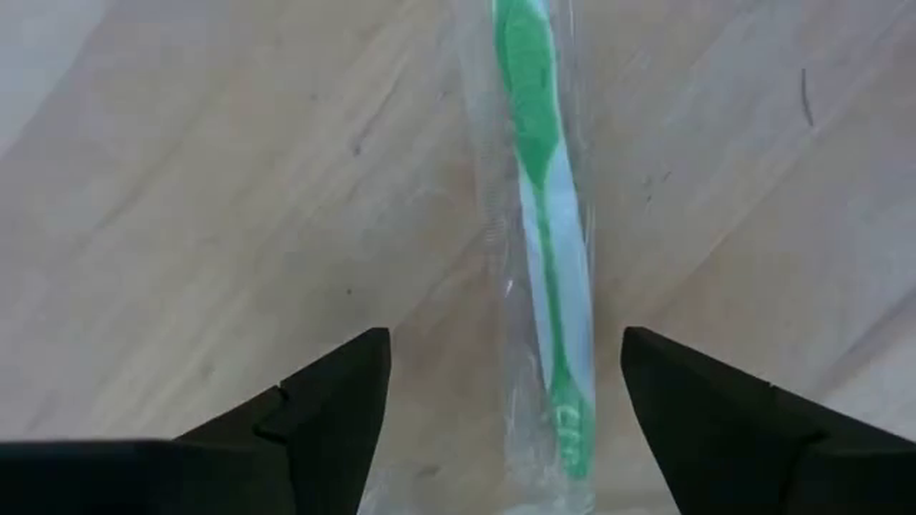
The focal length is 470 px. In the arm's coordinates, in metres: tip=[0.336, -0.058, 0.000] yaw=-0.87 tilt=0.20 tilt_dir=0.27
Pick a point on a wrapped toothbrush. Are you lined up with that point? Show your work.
Wrapped toothbrush: at (551, 288)
Going straight down, the gripper lands at: (498, 331)
Offset right in the image ≈ 0.013 m
Offset up in the image ≈ 0.011 m
Image right, in the arm's axes = (cos(yaw), sin(yaw)) = (cos(-0.87), sin(-0.87)) = (0.645, -0.764)
Image up, in the arm's axes = (-sin(yaw), cos(yaw)) = (0.764, 0.645)
Move = offset right × image right + offset up × image up = 0.013 × (0.645, -0.764) + 0.011 × (0.764, 0.645) = (0.017, -0.003) m
Goal = tip + move = (0.336, -0.058) + (0.017, -0.003) = (0.353, -0.061) m
Length of the move = √(0.017² + (-0.003)²) = 0.017 m
Lined up (within 0.02 m)? 0.017 < 0.02, so yes
